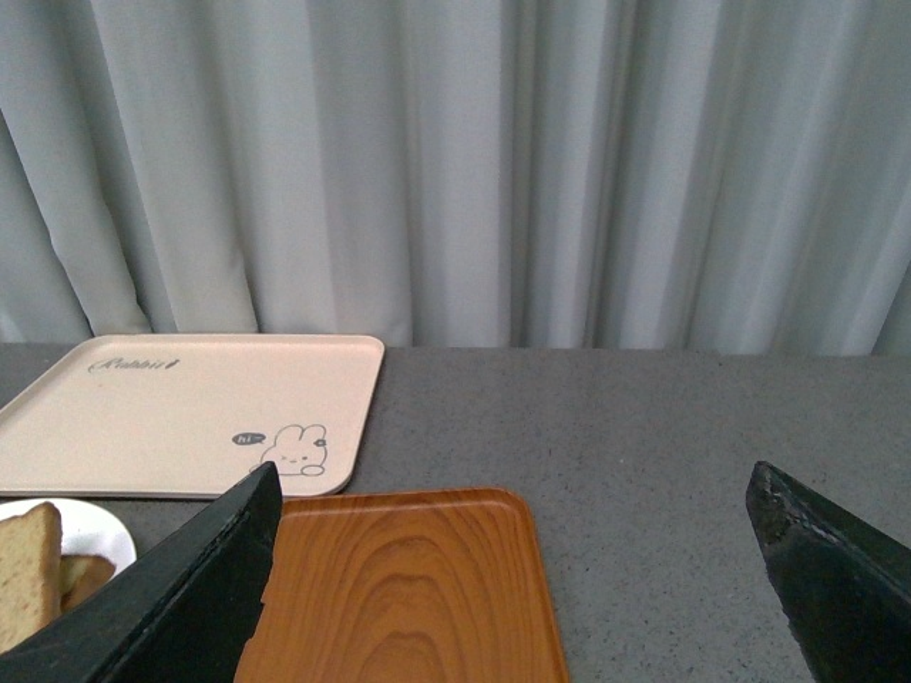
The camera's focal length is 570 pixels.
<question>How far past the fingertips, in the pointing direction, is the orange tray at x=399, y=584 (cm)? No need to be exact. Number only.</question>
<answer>19</answer>
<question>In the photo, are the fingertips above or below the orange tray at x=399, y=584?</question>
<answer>above</answer>
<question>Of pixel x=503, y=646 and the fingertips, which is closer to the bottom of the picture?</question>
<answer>pixel x=503, y=646</answer>
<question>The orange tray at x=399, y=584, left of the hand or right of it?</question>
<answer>left</answer>
